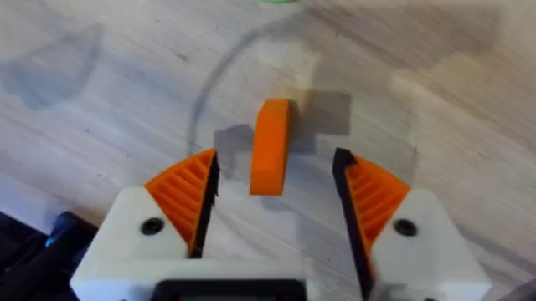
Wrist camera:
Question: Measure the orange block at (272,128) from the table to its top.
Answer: It stands 8.7 centimetres high.

